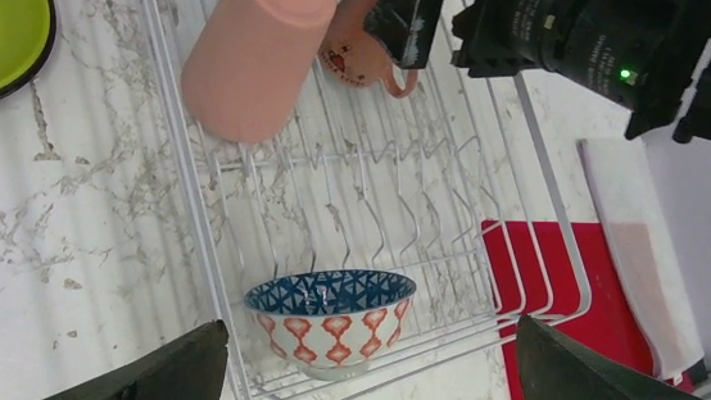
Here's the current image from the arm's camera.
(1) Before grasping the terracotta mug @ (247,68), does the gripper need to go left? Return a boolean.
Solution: true
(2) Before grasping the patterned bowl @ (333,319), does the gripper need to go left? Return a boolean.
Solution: true
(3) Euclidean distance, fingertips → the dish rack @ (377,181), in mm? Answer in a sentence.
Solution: Measured from the fingertips, the dish rack @ (377,181) is 351 millimetres away.
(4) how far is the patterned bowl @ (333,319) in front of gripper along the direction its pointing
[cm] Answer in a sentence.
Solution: Projected onto the approach axis, the distance from the fingertips to the patterned bowl @ (333,319) comes to 8.2 centimetres.
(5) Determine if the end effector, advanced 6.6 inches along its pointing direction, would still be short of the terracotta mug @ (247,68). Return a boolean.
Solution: true
